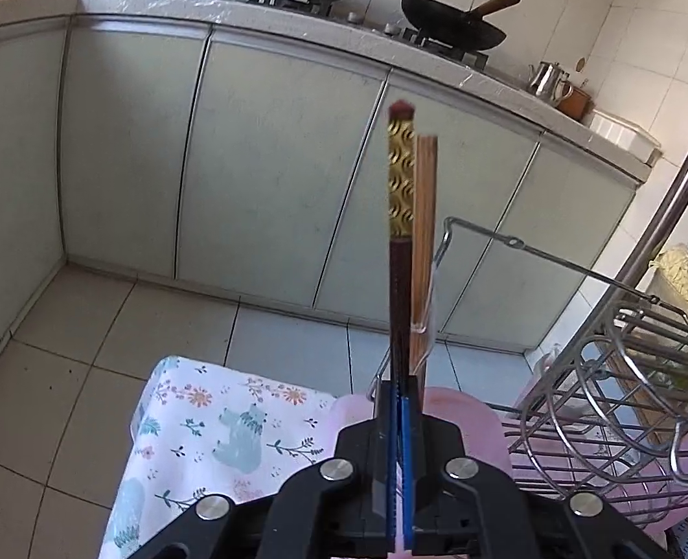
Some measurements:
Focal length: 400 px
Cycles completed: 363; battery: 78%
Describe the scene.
A black gripper is in front of upright chopsticks in a kitchen with pale cabinets and a tiled floor. A metal wire rack stands on the right, and a white cloth with flowers and animals is at the lower left. A wok and a metal pot are up by the counter.
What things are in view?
Chopsticks, gripper, wire rack, patterned cloth, cabinets, wok, metal pot, tiled floor
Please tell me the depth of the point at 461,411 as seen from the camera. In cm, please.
Estimated at 17.0 centimetres.
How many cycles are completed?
363 cycles
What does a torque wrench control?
How tightly a bolt is turned
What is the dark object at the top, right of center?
It is a black wok with a wooden handle, sitting on the stove.
